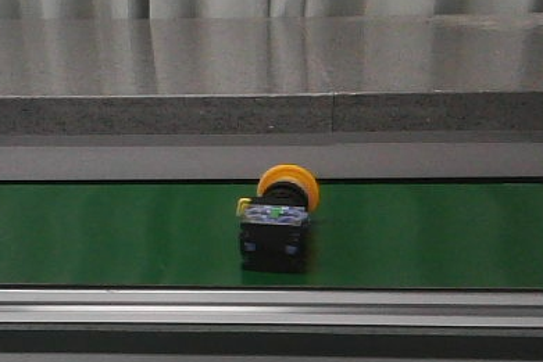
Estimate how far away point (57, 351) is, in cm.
42.3
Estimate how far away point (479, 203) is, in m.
0.45
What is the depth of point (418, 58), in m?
1.26
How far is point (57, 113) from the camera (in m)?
0.66
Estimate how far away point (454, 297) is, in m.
0.36
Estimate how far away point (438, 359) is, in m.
0.41
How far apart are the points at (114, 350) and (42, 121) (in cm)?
32.0
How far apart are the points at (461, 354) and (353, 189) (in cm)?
13.2
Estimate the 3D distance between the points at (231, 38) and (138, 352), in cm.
93.9
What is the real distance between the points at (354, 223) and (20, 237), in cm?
20.5
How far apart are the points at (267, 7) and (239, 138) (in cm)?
62.6
